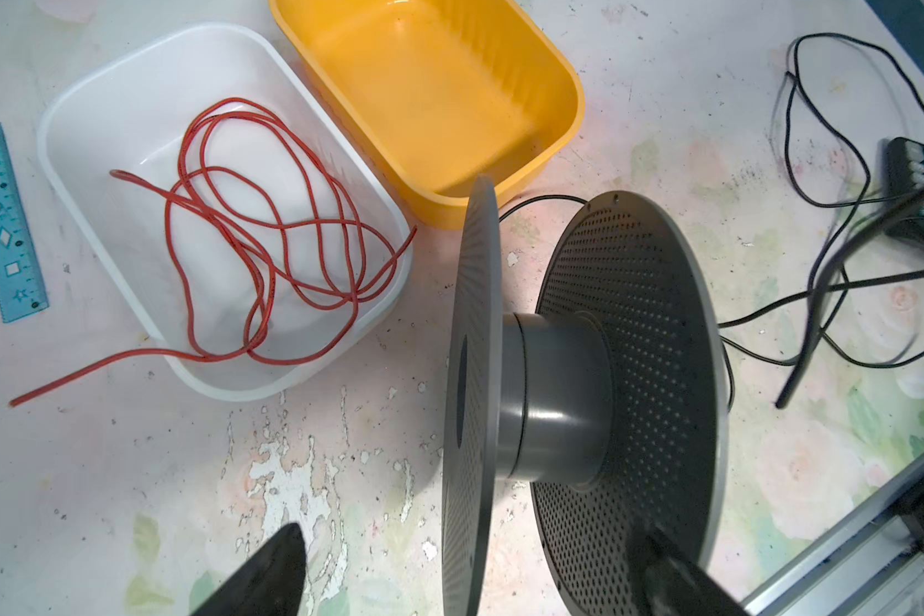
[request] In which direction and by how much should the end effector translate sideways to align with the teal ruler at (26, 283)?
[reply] 328 millimetres left
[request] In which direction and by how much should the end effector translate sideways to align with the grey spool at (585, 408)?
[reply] 55 millimetres right
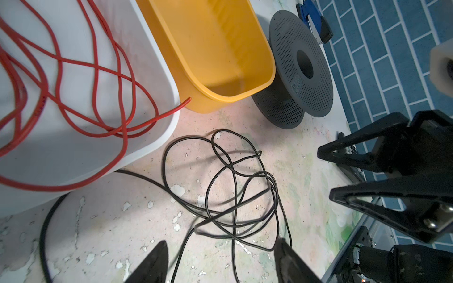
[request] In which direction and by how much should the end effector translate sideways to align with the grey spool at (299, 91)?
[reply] 139 millimetres right
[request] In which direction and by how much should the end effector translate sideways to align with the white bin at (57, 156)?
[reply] 145 millimetres left
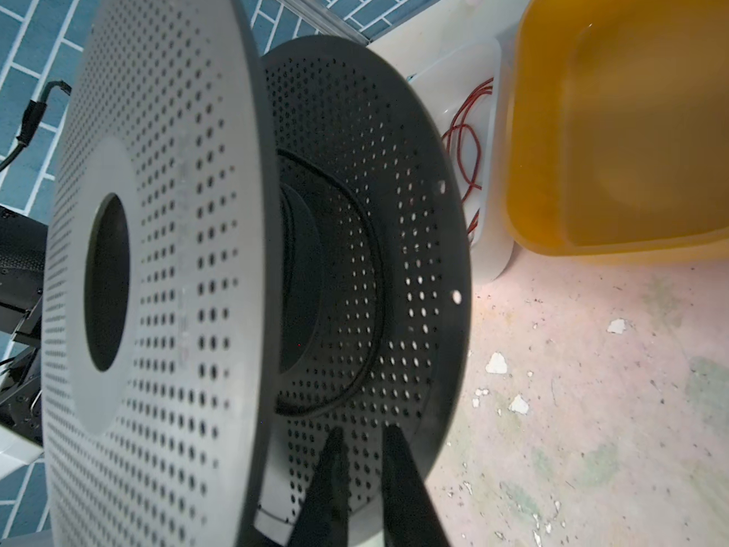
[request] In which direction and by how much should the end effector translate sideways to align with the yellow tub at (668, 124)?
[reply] 229 millimetres right
